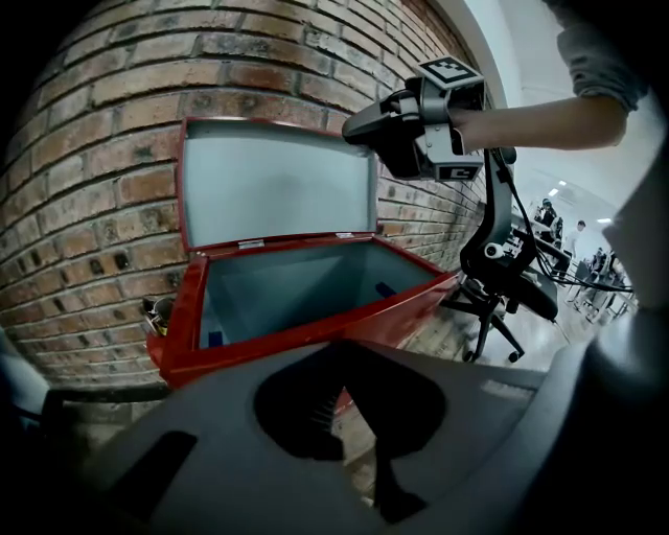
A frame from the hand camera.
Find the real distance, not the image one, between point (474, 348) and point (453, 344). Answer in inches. 5.7
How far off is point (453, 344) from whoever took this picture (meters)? 0.672
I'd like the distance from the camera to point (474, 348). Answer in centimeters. 64.1
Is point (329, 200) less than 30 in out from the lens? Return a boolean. True
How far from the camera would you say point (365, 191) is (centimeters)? 33.9
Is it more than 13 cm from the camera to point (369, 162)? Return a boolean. True
